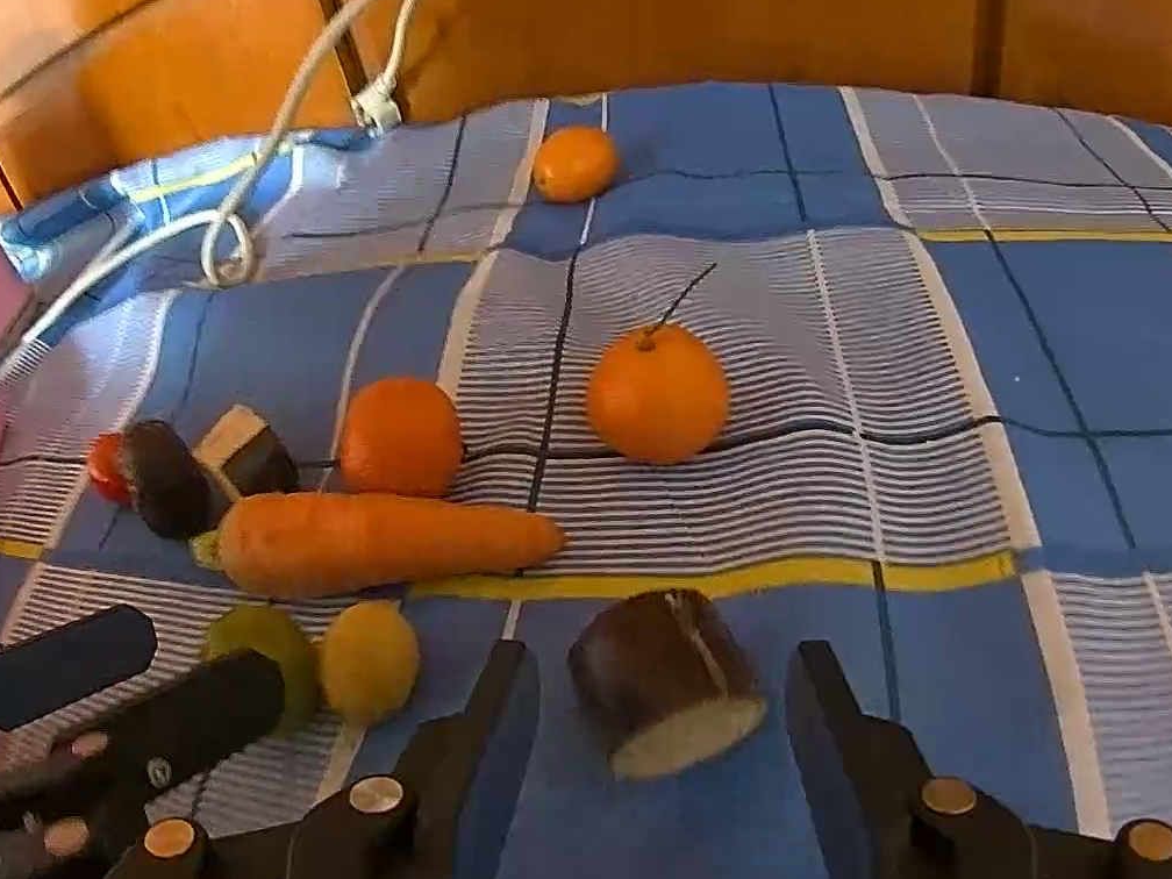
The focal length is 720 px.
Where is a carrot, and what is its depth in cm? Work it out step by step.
Location: (304, 545)
Edges: (378, 494), (380, 584)
Size in pixels = sqrt((380 - 378)**2 + (584 - 494)**2) = 90 px
Real size ~ 2.3 cm
Distance = focal length * real size / size in pixels = 720 * 2.3 / 90 = 18.4 cm
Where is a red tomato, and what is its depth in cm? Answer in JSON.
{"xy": [104, 456], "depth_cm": 20.5}
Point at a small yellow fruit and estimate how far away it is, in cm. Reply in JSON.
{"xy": [369, 650], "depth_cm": 15.1}
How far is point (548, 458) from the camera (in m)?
0.207
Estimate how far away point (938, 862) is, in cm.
6.6
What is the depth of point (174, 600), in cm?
18.6
